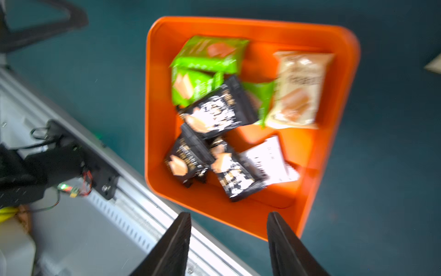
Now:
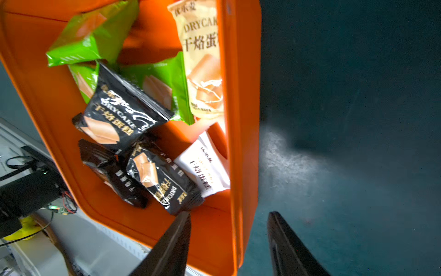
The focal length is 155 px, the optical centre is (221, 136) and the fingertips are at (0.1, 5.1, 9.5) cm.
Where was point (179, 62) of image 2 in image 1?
[272, 87]
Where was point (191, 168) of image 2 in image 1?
[254, 162]
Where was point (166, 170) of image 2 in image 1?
[237, 160]
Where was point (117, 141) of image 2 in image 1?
[209, 131]
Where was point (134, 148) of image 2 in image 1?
[214, 140]
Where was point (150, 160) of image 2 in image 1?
[226, 151]
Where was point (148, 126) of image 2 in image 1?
[239, 124]
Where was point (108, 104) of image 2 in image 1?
[221, 104]
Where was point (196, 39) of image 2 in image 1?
[296, 77]
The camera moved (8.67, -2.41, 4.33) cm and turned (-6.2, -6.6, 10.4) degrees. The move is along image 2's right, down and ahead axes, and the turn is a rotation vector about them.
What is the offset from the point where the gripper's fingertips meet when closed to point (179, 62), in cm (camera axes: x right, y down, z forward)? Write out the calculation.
Match in image 1: (272, 87)
Lens distortion: small
Without the rotation = (272, 87) rotated by (6.2, 6.6, -10.4) degrees = (283, 54)
Disparity in x = 283 - 179 = 104 px
Pixels from centre = 283 - 221 = 62 px
Depth = (focal length × move right - pixels from centre × move ahead) / disparity = (155 × 8.67 - 62 × 4.33) / 104 = (1343.85 - 268.46) / 104 = 1075.39 / 104 = 10.3 cm
Right of the camera ≈ -2.8 cm
Down from the camera ≈ -4.6 cm
Offset = (right, down, depth) - fingertips = (-2.8, -4.6, 10.3) - (0.1, 5.1, 9.5) = (-2.9, -9.7, 0.8) cm
Would the fingertips close on that exact spot? no
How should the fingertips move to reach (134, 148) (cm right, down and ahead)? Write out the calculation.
Match in image 1: (214, 140)
Lens distortion: small
Without the rotation = (214, 140) rotated by (6.2, 6.6, -10.4) degrees = (231, 123)
Disparity in x = 231 - 134 = 97 px
Pixels from centre = 231 - 221 = 10 px
Depth = (focal length × move right - pixels from centre × move ahead) / disparity = (155 × 8.67 - 10 × 4.33) / 97 = (1343.85 - 43.3) / 97 = 1300.55 / 97 = 13.4 cm
Right of the camera = (x - centre x) × depth / focal length = (134 - 221) × 13.4 / 155 = -7.5 cm
Down from the camera = (y - centre y) × depth / focal length = (148 - 136) × 13.4 / 155 = 1.0 cm
Offset = (right, down, depth) - fingertips = (-7.5, 1.0, 13.4) - (0.1, 5.1, 9.5) = (-7.6, -4.1, 3.9) cm
Would the fingertips close on that exact spot? no
